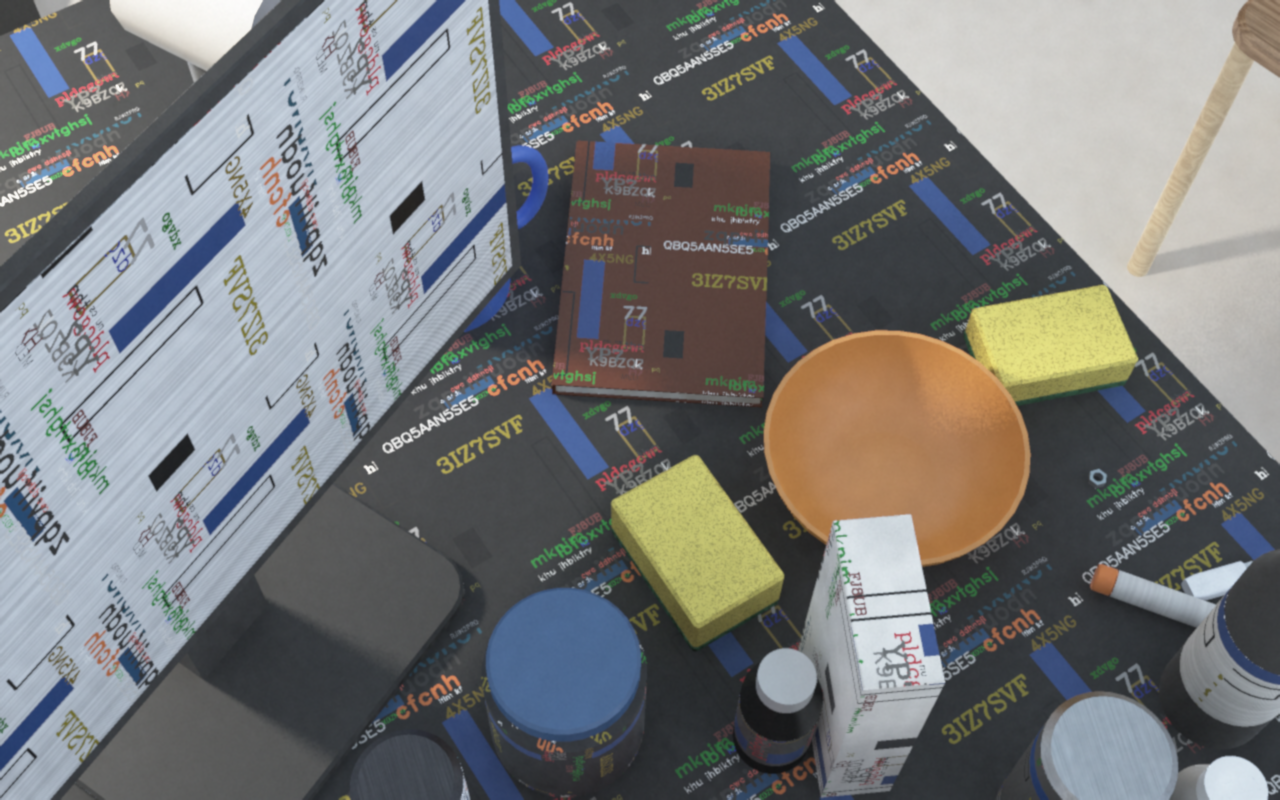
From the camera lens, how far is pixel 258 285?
28.77 inches

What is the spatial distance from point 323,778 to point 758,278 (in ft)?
1.346

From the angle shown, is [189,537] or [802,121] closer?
[189,537]

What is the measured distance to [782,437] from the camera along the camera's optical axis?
98.3 cm

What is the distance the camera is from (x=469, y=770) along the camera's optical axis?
90.7 cm

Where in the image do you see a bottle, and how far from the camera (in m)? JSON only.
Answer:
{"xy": [777, 712], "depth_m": 0.842}

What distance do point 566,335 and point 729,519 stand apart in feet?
0.565

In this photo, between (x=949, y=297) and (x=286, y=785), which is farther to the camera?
(x=949, y=297)

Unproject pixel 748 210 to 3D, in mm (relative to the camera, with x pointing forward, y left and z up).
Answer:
(1084, -71, 125)

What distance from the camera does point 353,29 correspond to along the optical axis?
69.1 centimetres

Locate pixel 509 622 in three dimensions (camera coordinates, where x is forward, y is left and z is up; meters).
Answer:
(0.839, 0.066, -0.113)

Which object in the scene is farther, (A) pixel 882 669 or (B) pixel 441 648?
(B) pixel 441 648

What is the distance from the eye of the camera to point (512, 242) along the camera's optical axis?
0.956 meters

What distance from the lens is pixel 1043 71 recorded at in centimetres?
232.9

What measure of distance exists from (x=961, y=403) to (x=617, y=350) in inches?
8.42

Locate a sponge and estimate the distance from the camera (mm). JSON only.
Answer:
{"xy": [1053, 344], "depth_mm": 1014}

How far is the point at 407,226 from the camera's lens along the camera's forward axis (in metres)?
0.828

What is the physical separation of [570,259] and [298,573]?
26.8 cm

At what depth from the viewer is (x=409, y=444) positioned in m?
1.007
